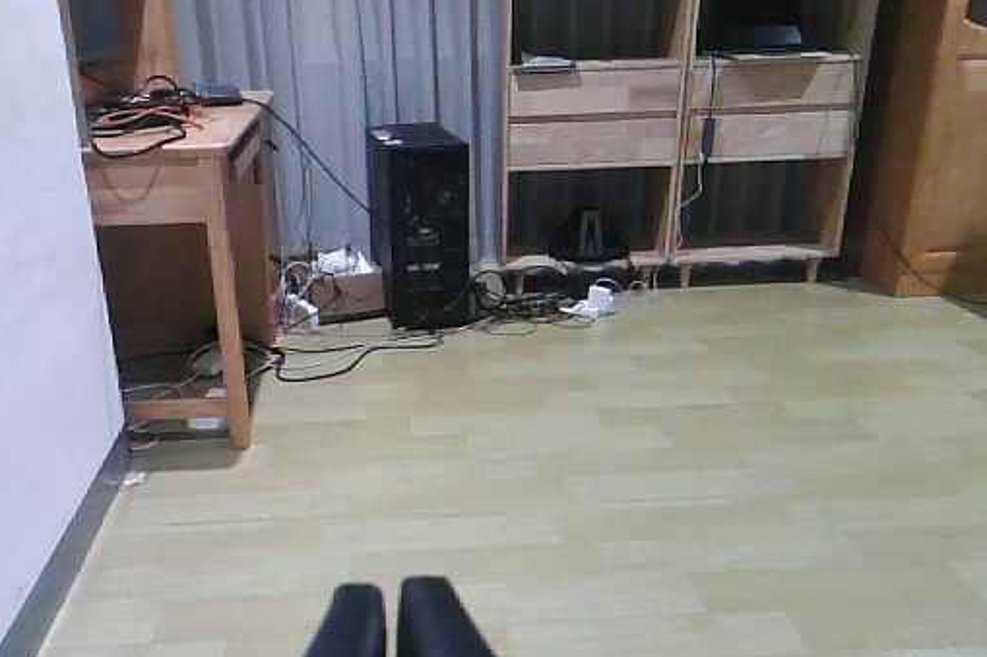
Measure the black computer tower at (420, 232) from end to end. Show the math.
Real size ≈ 65.7 cm
Opposite edges: (417, 124), (423, 327)
Size in the image = √((423 - 417)² + (327 - 124)²) = 203 px
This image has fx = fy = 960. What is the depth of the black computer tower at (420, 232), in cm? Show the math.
Distance from the camera = focal length × real size / size in the image = 960 × 65.7 / 203 = 310.7 cm
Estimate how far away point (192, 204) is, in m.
2.097
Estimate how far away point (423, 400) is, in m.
2.566
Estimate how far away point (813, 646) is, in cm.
157.1
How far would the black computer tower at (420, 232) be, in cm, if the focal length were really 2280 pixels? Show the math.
Distance from the camera = focal length × real size / size in the image = 2280 × 65.7 / 203 = 737.9 cm
